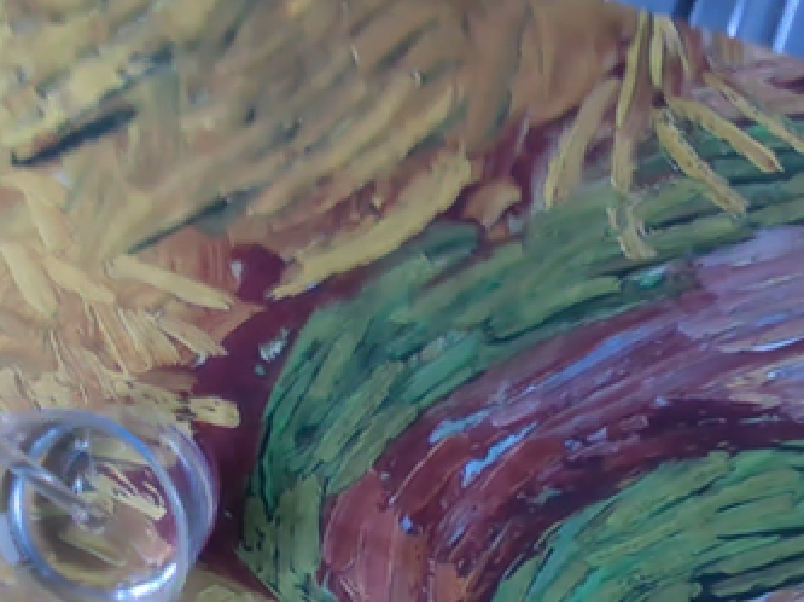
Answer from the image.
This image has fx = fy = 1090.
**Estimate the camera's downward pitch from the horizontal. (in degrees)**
86°

